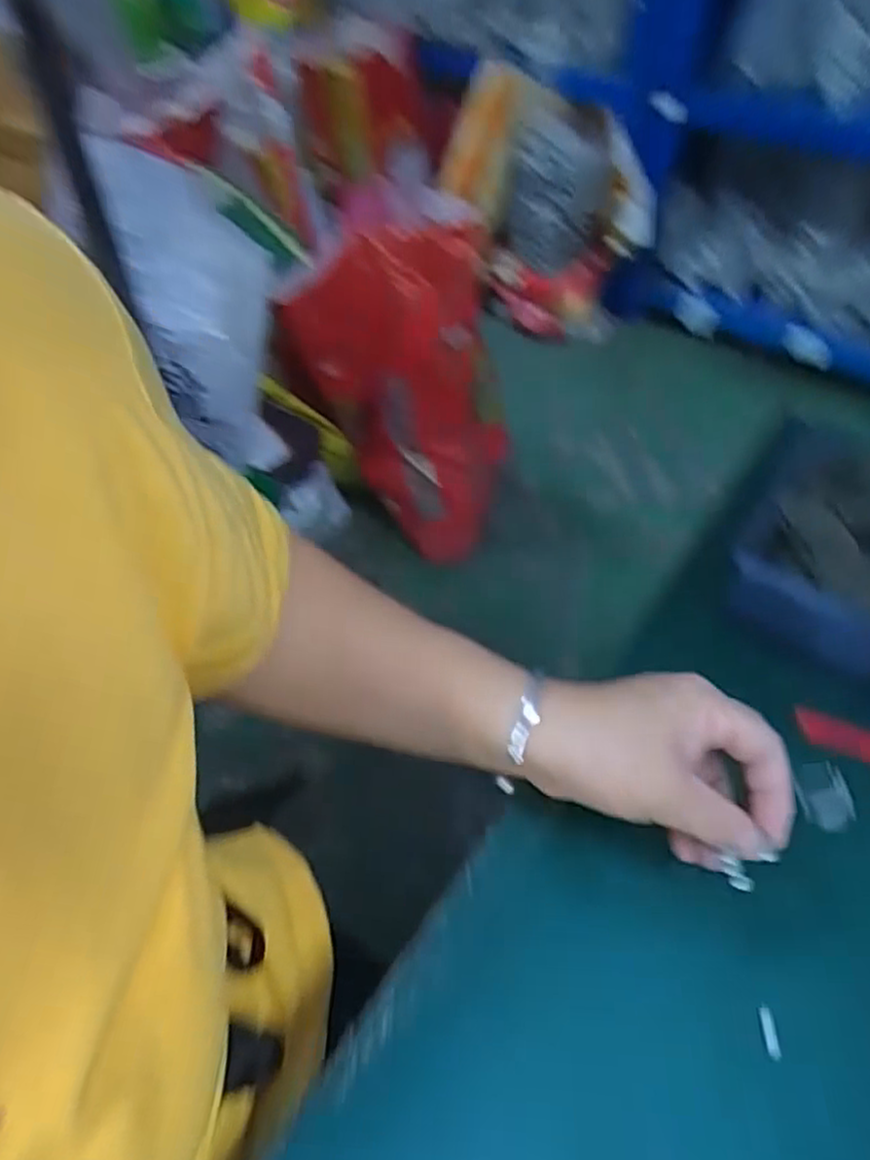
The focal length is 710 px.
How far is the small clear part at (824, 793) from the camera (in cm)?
35.9
